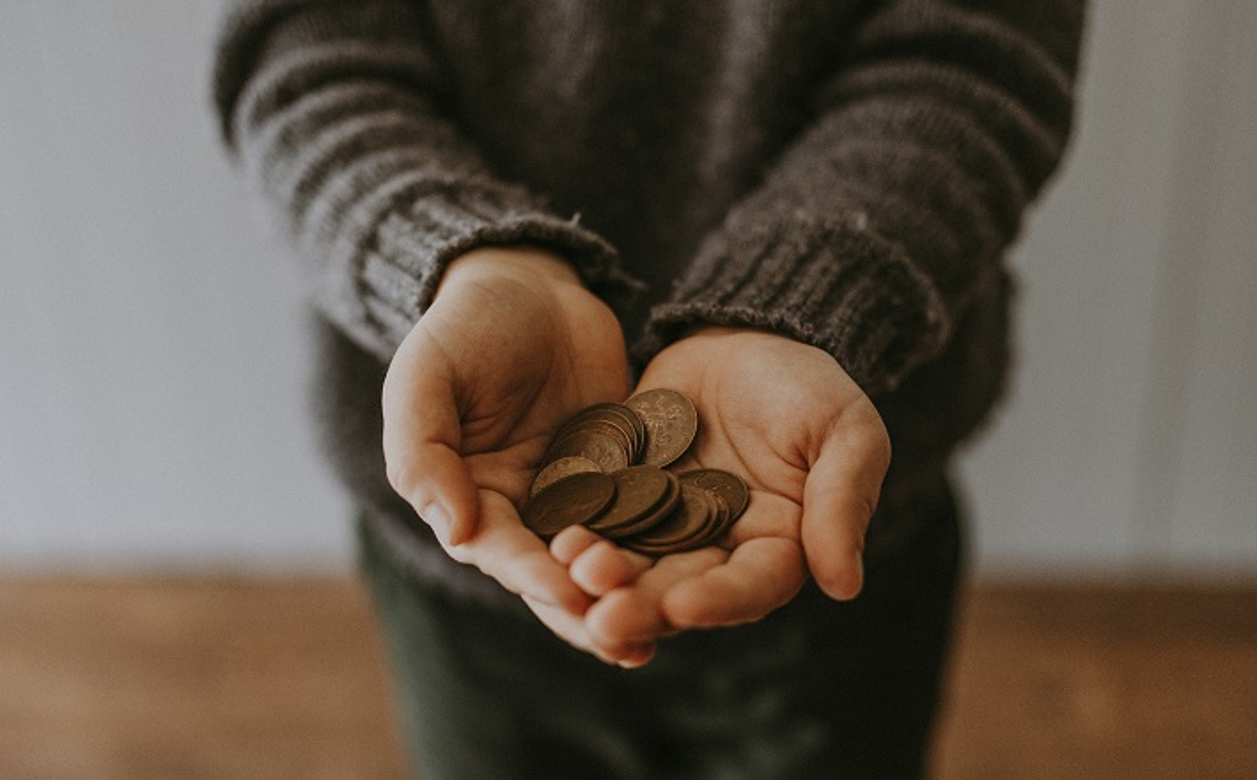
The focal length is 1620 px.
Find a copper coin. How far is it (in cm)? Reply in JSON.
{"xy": [568, 502], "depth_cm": 43.9}
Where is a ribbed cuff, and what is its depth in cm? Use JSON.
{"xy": [811, 295], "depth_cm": 46.5}
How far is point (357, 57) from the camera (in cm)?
52.9
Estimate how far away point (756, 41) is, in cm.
52.2
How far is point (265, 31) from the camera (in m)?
0.54
